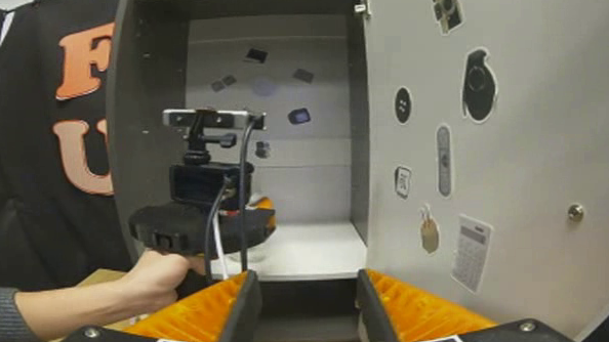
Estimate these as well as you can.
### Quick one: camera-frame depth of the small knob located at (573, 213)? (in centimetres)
~9.4 cm

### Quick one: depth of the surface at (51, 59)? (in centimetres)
~84.1 cm

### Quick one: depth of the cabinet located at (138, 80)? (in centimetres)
~48.6 cm

